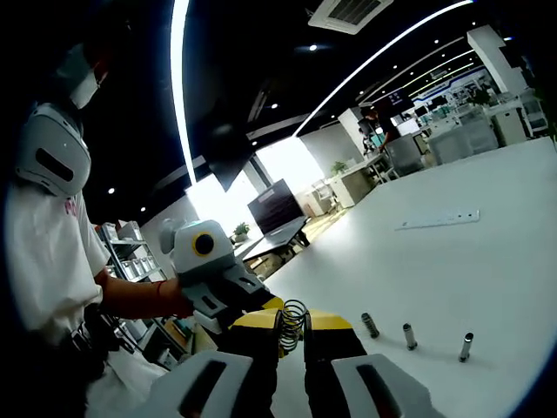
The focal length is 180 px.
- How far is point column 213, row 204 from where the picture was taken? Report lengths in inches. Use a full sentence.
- The distance from the camera to point column 213, row 204 is 163.4 inches.
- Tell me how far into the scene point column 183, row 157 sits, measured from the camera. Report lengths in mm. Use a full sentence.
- The camera sees point column 183, row 157 at a depth of 3052 millimeters.
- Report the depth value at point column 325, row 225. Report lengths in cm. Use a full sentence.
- Seen from the camera, point column 325, row 225 lies at a depth of 383.5 centimeters.
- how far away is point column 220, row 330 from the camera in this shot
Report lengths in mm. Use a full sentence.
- Measured from the camera, point column 220, row 330 is 140 millimeters away.
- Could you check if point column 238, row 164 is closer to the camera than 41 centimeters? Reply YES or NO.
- NO
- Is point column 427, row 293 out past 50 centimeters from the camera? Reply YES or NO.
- NO
